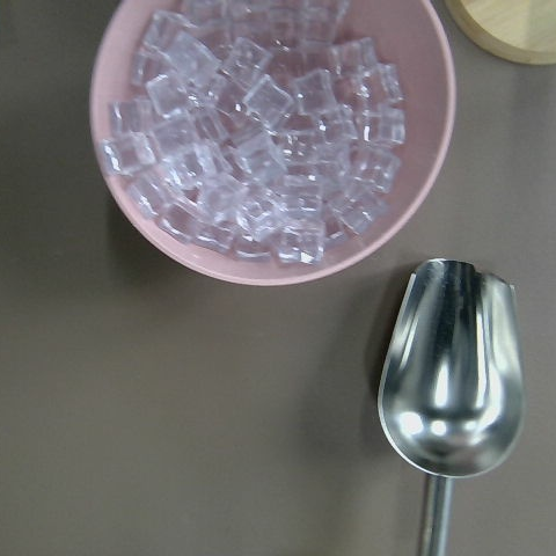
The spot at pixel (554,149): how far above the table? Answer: Its height is 0 mm.
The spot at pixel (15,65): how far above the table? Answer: It's 0 mm up.
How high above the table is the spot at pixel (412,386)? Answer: It's 35 mm up.
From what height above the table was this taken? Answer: It's 405 mm up.
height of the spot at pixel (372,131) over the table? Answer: Its height is 42 mm.
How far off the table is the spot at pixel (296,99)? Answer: It's 29 mm up.
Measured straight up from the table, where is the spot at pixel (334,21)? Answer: Its height is 41 mm.
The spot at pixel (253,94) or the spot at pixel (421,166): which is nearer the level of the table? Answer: It's the spot at pixel (253,94).
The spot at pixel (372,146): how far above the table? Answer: It's 44 mm up.
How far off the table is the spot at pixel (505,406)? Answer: It's 32 mm up.
